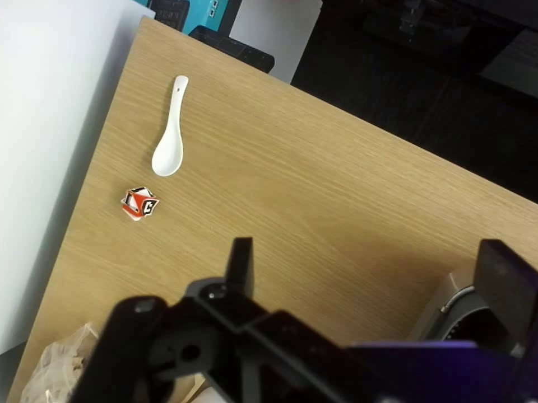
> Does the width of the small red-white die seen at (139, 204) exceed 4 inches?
no
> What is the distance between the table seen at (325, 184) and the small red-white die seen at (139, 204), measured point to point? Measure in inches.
10.4
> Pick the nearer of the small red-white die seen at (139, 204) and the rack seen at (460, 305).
rack
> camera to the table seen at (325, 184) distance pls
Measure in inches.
21.1
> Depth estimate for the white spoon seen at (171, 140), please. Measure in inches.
22.5
